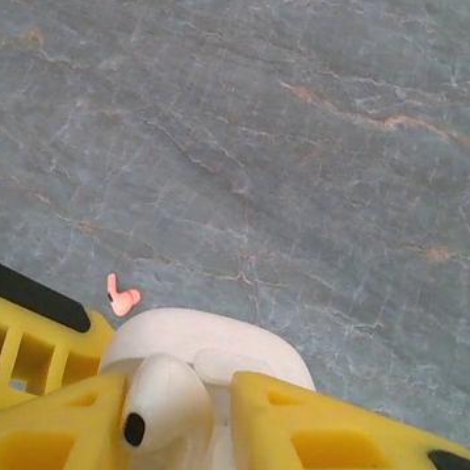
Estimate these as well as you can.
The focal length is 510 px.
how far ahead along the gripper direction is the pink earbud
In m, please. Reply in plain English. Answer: The approach depth from the fingertips to the pink earbud is about 0.239 m.
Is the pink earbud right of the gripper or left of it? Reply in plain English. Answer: To center on the pink earbud, the arm must translate left.
